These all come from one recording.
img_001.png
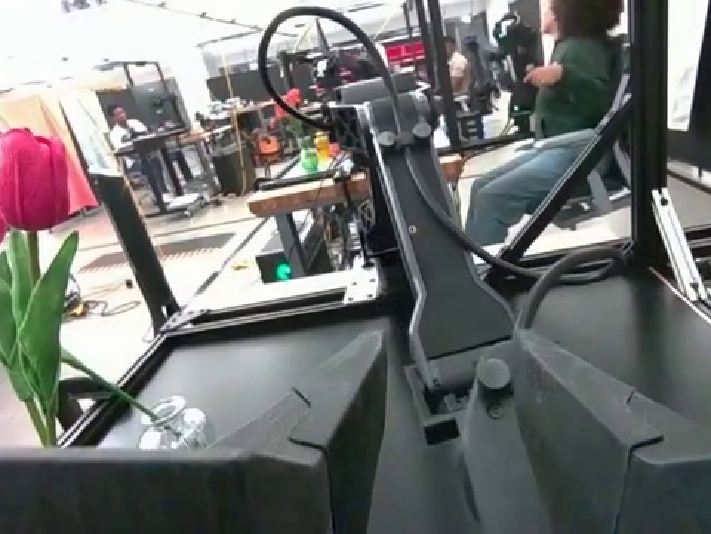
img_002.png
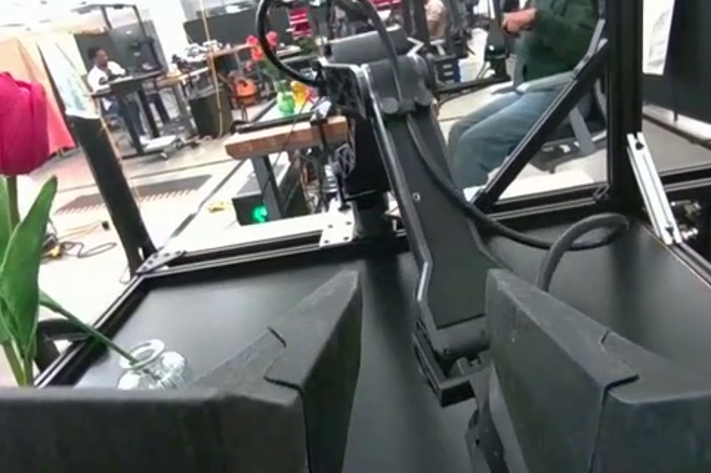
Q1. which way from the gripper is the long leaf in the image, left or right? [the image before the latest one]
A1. left

